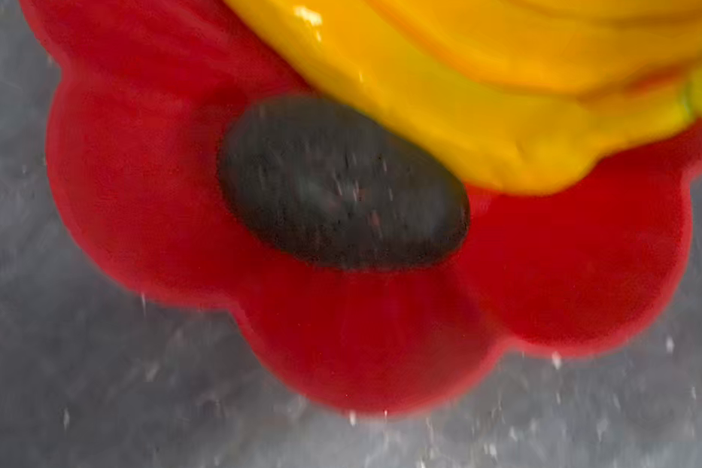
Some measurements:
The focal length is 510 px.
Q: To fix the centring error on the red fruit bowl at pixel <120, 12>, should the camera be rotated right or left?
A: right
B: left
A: B
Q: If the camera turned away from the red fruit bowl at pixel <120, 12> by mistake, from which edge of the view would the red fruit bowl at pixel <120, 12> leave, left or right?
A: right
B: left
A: B
